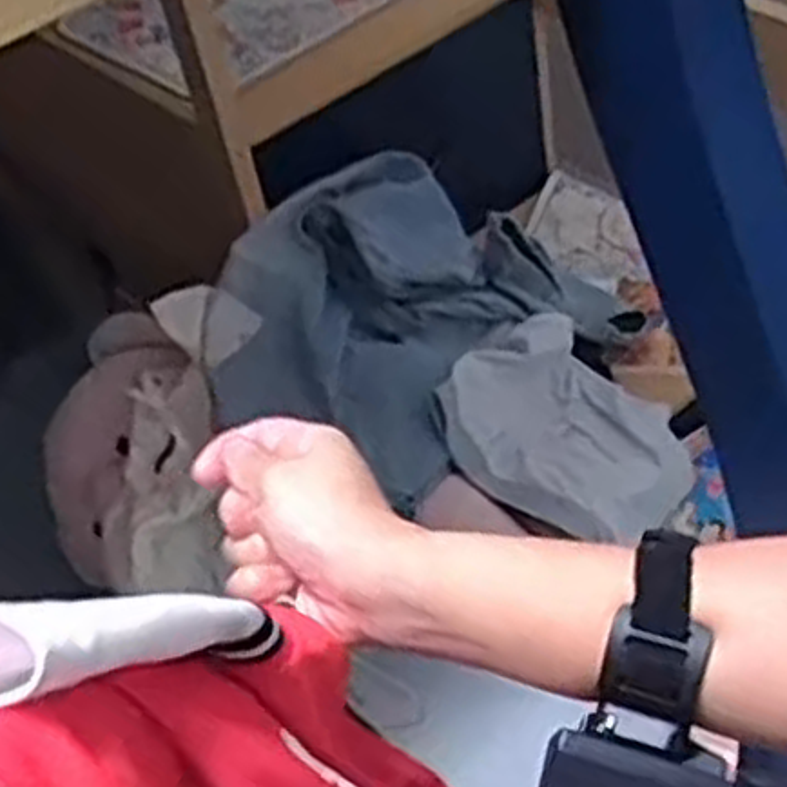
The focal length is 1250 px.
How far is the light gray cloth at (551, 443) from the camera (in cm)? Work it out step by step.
Endpoints: (468, 351), (653, 529)
Actual size ≈ 25.4 cm
Size in pixels = √((653 − 468)² + (529 − 351)²) = 257 px
Distance = focal length × actual size / size in pixels = 1250 × 25.4 / 257 = 123.5 cm
